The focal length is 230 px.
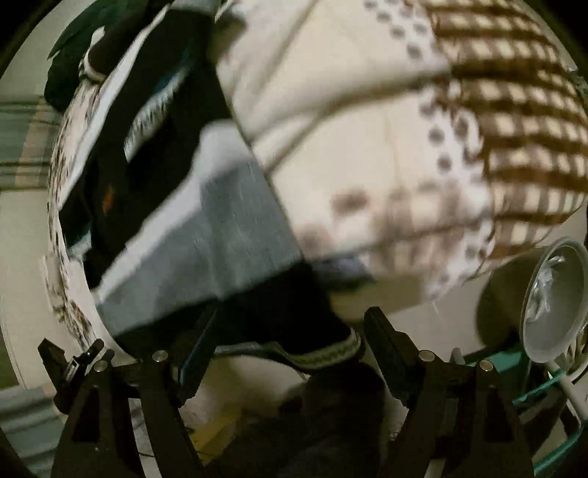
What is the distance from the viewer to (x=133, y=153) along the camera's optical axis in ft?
0.574

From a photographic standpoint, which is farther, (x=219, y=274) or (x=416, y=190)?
(x=219, y=274)

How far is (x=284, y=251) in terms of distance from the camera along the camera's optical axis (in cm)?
15.5

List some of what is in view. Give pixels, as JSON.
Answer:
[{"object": "white fan", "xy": [551, 302]}]

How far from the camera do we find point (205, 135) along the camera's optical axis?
149mm

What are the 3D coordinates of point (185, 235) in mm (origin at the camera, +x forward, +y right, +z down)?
(181, -93, -11)

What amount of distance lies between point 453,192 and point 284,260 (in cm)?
12.6

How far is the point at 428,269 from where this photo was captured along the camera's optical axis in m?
0.140

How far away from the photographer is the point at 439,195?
12.3 centimetres

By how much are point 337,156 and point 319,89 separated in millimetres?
52

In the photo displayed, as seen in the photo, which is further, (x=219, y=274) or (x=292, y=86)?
(x=219, y=274)

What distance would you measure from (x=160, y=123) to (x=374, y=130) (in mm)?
179

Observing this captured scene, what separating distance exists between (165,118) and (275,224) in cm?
13.9

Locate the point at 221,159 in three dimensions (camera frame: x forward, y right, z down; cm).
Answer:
(15.2, -5.2, -6.5)

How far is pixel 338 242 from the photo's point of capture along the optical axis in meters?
0.148

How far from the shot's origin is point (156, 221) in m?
0.195

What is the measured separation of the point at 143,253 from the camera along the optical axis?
213 millimetres
